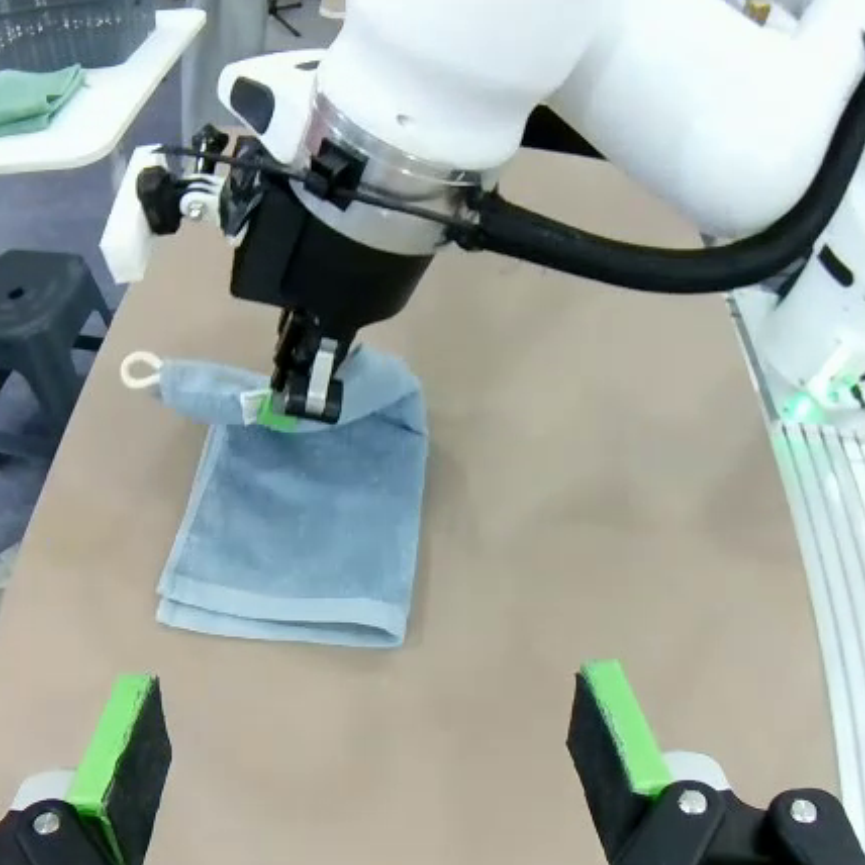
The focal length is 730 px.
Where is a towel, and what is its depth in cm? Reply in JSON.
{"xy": [296, 544], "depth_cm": 50.8}
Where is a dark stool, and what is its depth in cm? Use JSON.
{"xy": [21, 312], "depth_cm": 129.5}
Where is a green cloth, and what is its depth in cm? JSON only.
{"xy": [17, 104], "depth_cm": 82.4}
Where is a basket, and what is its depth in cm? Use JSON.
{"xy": [35, 29], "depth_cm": 91.2}
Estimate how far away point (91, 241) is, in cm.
209.8
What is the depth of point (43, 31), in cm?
91.7
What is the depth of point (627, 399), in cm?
60.3
